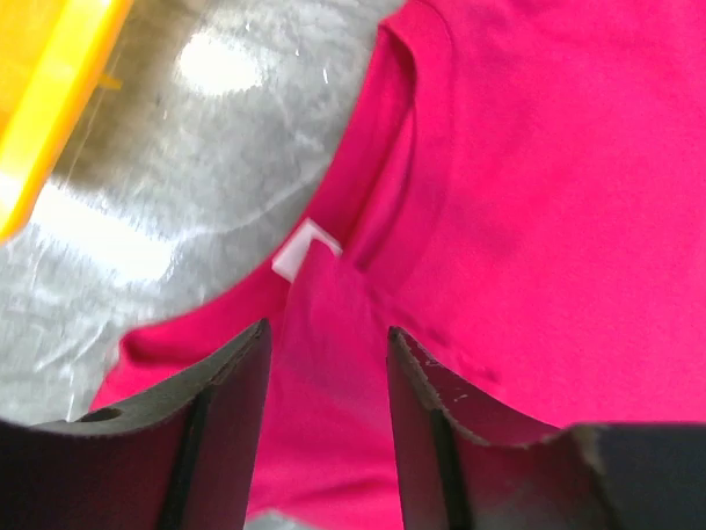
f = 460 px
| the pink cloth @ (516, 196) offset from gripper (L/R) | 89 millimetres to the right |
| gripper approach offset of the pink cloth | 95 millimetres |
